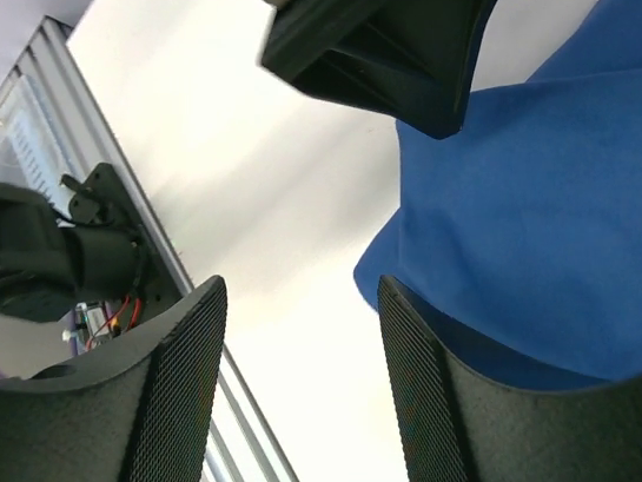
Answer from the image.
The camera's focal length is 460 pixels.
front-most of pixel (394, 6), the blue fabric at (547, 216): Pixel (394, 6).
front-most of pixel (615, 140), pixel (349, 226): Pixel (615, 140).
front-most of pixel (505, 34), pixel (490, 269): Pixel (490, 269).
front-most of pixel (296, 447), pixel (513, 261): Pixel (513, 261).
direct distance pixel (505, 34)–the blue fabric at (547, 216): 5.1 inches.
